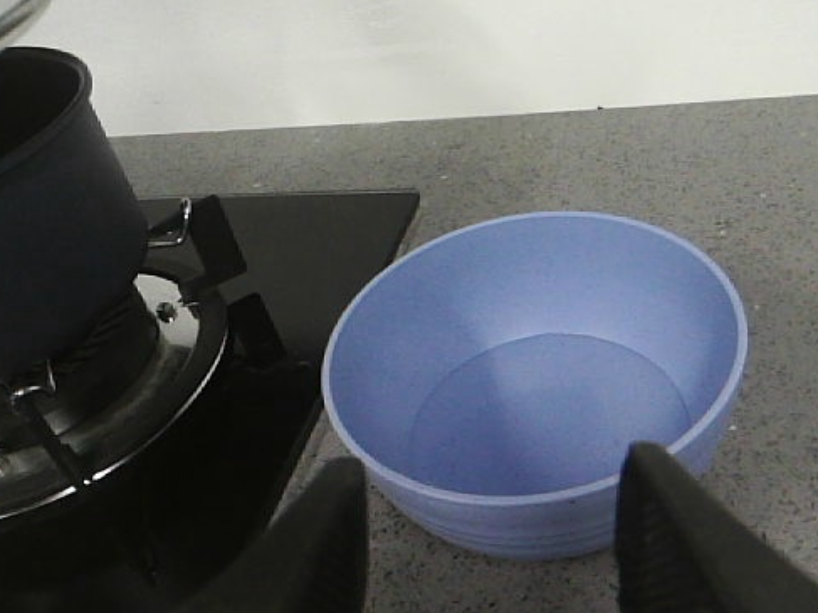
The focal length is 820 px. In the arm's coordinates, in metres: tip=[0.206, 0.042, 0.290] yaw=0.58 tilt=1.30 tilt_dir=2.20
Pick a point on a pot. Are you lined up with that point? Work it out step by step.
Pot: pixel (19, 224)
Going straight down, the gripper lands: below the image
Offset right in the image: about -0.182 m
Offset up in the image: about 0.188 m
Image right, in the arm's axes = (cos(yaw), sin(yaw)) = (cos(0.58), sin(0.58)) = (0.836, 0.548)
Image up, in the arm's axes = (-sin(yaw), cos(yaw)) = (-0.548, 0.836)
Move = offset right * image right + offset up * image up = -0.182 * (0.836, 0.548) + 0.188 * (-0.548, 0.836) = (-0.255, 0.057) m
New position = tip + move = (0.206, 0.042) + (-0.255, 0.057) = (-0.049, 0.099) m
Length of the move = sqrt((-0.255)^2 + 0.057^2) = 0.261 m
Lined up (within 0.02 m)? 0.261 >= 0.02, so no
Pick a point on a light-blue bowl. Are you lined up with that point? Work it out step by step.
Light-blue bowl: pixel (540, 375)
Going straight down, the gripper lands: below the image
Offset right in the image: about -0.006 m
Offset up in the image: about 0.190 m
Image right, in the arm's axes = (cos(yaw), sin(yaw)) = (cos(0.58), sin(0.58)) = (0.836, 0.548)
Image up, in the arm's axes = (-sin(yaw), cos(yaw)) = (-0.548, 0.836)
Move = offset right * image right + offset up * image up = -0.006 * (0.836, 0.548) + 0.190 * (-0.548, 0.836) = (-0.109, 0.156) m
New position = tip + move = (0.206, 0.042) + (-0.109, 0.156) = (0.097, 0.198) m
Length of the move = sqrt((-0.109)^2 + 0.156^2) = 0.190 m
Lined up (within 0.02 m)? 0.190 >= 0.02, so no
